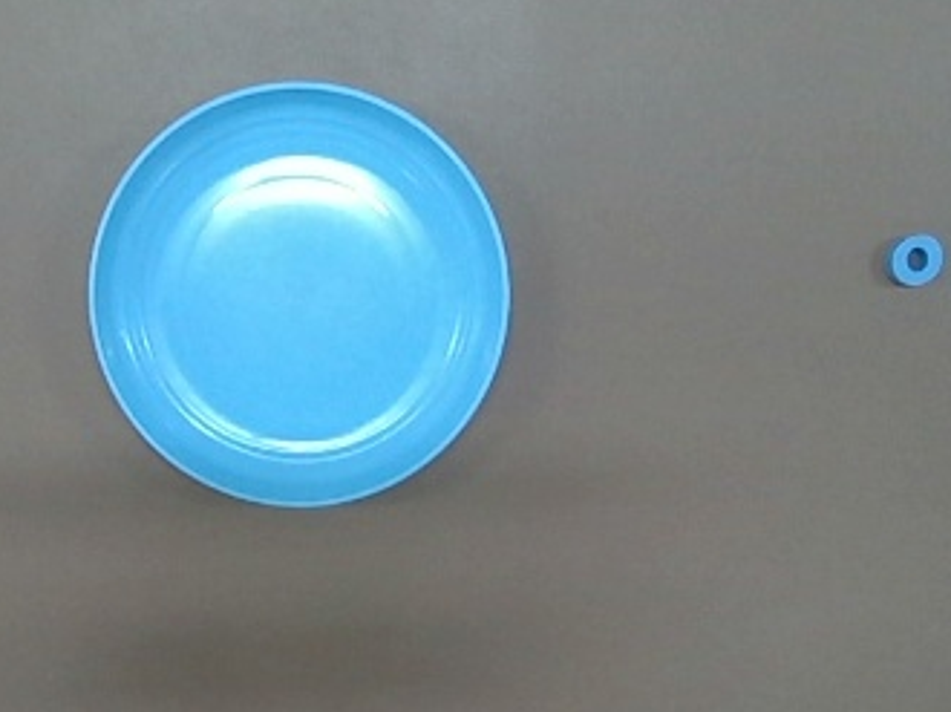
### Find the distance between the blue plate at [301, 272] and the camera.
54.2 cm

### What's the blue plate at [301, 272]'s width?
19.6 cm

